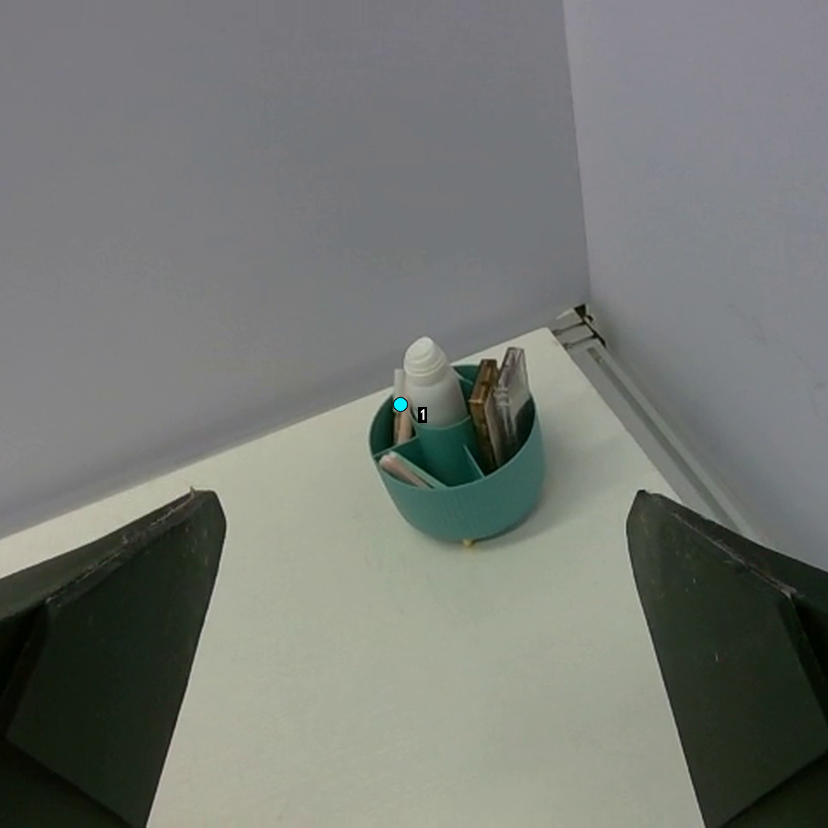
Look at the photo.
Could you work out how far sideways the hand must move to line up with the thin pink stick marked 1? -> left: 0.7 inches
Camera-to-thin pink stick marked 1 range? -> ~23.0 inches
